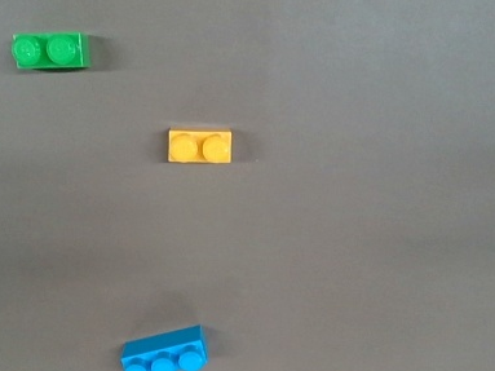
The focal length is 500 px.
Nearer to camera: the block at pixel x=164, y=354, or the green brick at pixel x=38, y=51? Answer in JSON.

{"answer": "green brick"}

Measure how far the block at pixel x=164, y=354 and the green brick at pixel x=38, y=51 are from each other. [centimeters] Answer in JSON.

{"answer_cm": 34.1}

